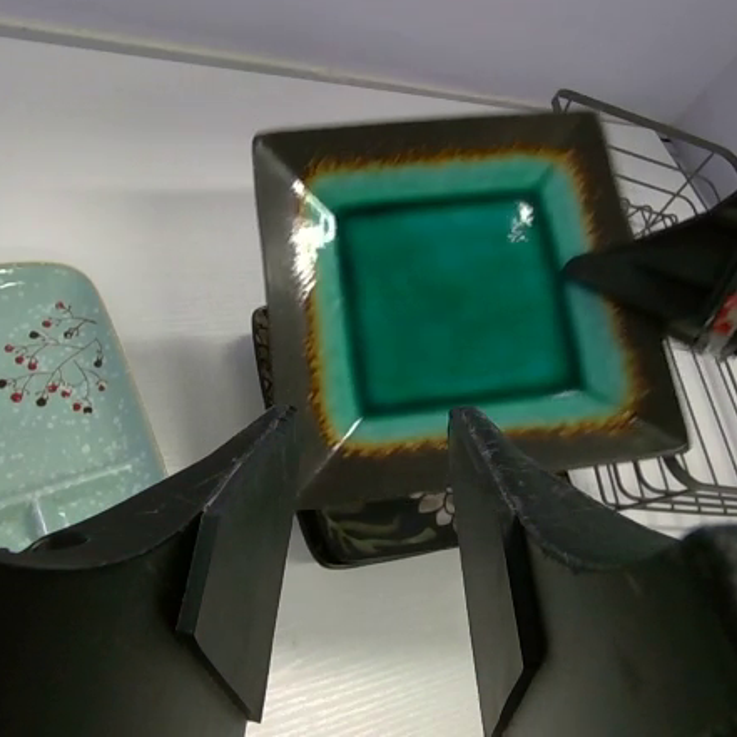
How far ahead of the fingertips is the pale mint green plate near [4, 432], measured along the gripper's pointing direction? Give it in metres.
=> 0.11m
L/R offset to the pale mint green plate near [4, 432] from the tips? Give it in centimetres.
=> left by 21cm
